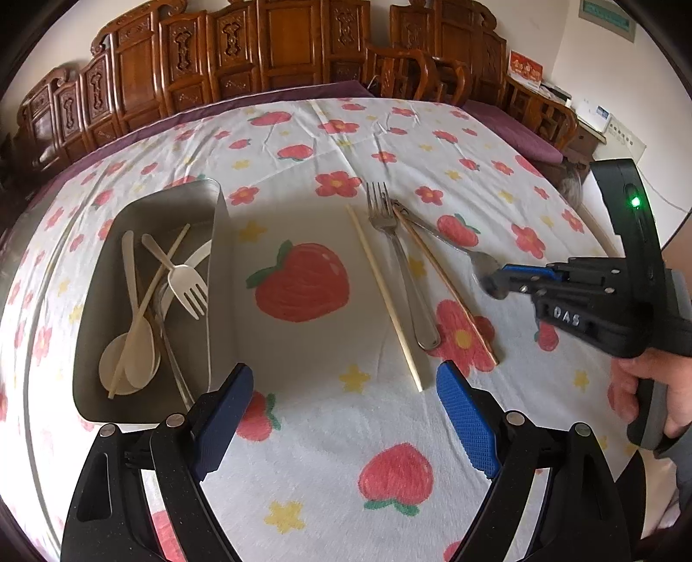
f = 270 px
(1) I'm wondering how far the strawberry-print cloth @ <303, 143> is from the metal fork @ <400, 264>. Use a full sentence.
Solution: The metal fork @ <400, 264> and the strawberry-print cloth @ <303, 143> are 25.3 cm apart.
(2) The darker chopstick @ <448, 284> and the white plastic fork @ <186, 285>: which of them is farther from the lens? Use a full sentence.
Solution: Measured from the camera, the farther of the darker chopstick @ <448, 284> and the white plastic fork @ <186, 285> is the darker chopstick.
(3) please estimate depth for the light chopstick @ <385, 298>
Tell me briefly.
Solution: The light chopstick @ <385, 298> is at a depth of 20.9 cm.
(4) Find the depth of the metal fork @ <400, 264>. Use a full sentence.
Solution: Seen from the camera, the metal fork @ <400, 264> lies at a depth of 23.1 cm.
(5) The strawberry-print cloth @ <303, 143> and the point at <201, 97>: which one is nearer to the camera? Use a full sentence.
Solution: Between the strawberry-print cloth @ <303, 143> and the point at <201, 97>, the one more in the foreground is the strawberry-print cloth @ <303, 143>.
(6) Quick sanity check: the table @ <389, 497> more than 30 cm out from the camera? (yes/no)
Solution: no
